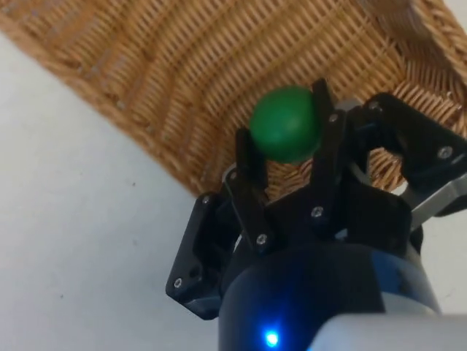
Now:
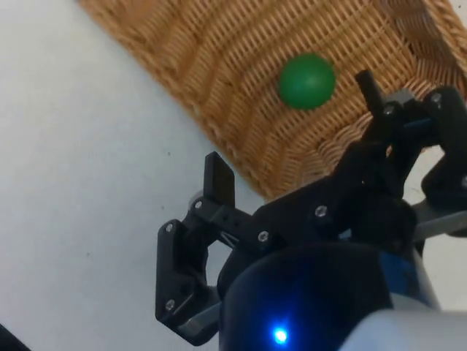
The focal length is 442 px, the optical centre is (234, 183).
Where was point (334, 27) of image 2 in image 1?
[306, 30]
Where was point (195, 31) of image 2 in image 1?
[143, 45]
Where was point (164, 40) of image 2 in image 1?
[104, 62]
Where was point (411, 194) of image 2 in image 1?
hidden
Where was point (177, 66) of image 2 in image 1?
[121, 91]
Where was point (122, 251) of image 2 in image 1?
[96, 290]
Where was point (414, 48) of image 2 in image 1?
[402, 49]
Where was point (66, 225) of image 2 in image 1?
[30, 267]
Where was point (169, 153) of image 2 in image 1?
[134, 183]
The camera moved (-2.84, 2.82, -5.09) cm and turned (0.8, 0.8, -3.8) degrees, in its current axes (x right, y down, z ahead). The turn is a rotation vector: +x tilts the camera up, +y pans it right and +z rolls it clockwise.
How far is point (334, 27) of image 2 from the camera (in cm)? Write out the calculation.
Match in image 1: (306, 30)
Lens distortion: small
Corrected for the turn = (306, 30) rotated by (-0.8, -0.8, 3.8) degrees = (309, 42)
Shift in x = 309 - 334 = -25 px
Pixels from centre = 309 - 234 = 75 px
Depth = (focal length * move right - pixels from centre * move ahead) / shift = (442 * (-2.84) - 75 * (-5.09)) / (-25) = (-1255.28 - (-381.75)) / (-25) = -873.53 / (-25) = 34.9 cm
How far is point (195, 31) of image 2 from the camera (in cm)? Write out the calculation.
Match in image 1: (143, 45)
Lens distortion: small
Corrected for the turn = (143, 45) rotated by (-0.8, -0.8, 3.8) degrees = (146, 45)
Shift in x = 146 - 195 = -49 px
Pixels from centre = 146 - 234 = -88 px
Depth = (focal length * move right - pixels from centre * move ahead) / shift = (442 * (-2.84) - (-88) * (-5.09)) / (-49) = (-1255.28 - 447.92) / (-49) = -1703.2 / (-49) = 34.8 cm
